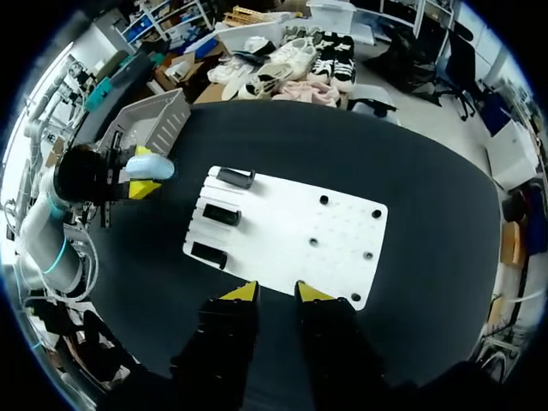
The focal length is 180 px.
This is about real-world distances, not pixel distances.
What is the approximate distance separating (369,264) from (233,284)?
201 mm

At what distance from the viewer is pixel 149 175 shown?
14.8 cm

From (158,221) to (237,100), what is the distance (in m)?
0.312

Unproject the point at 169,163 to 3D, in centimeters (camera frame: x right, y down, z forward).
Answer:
(-11.3, -5.3, 15.8)

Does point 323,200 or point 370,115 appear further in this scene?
point 370,115

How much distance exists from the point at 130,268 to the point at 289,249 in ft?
1.186

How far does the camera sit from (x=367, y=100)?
954 mm

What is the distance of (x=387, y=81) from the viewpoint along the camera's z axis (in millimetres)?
1180

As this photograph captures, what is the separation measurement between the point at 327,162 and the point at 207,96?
79.5 centimetres

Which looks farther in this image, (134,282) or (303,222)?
(134,282)

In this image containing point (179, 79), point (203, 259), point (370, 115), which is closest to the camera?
point (203, 259)

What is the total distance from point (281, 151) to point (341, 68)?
62.1cm

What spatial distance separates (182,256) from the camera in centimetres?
27.8

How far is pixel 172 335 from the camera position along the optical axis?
24.8 centimetres

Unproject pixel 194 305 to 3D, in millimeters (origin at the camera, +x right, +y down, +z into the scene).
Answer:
(-141, 153, 256)

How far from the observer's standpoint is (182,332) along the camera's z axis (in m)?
0.247

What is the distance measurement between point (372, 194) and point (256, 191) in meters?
0.180

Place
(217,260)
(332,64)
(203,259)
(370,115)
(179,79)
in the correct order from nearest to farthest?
(217,260), (203,259), (332,64), (370,115), (179,79)

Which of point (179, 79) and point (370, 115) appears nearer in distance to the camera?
point (370, 115)

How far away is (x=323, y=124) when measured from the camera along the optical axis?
29.0 centimetres

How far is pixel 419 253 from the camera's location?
0.705ft

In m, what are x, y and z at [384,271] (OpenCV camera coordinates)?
(0.156, 0.082, 0.221)

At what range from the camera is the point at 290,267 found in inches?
9.45
